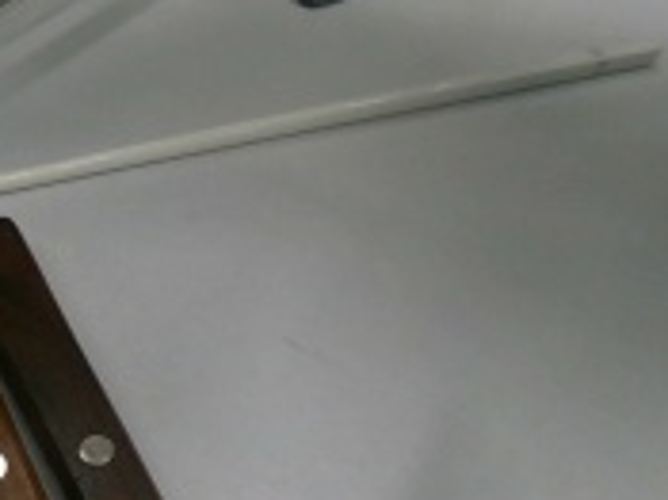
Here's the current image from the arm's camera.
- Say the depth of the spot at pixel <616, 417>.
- 0.181 m.
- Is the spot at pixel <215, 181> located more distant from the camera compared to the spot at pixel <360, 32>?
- No.
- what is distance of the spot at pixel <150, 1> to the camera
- 0.262 m.
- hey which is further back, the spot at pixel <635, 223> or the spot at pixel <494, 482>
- The spot at pixel <635, 223>.
